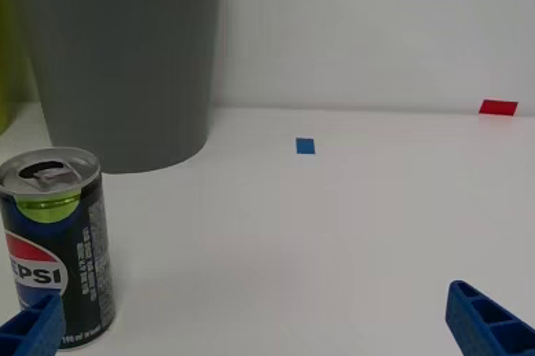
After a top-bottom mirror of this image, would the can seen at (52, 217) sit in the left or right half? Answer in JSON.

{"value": "left"}

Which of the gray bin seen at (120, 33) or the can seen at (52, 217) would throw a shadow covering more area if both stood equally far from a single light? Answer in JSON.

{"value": "the gray bin"}

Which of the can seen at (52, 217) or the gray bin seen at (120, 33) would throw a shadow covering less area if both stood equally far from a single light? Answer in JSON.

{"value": "the can"}

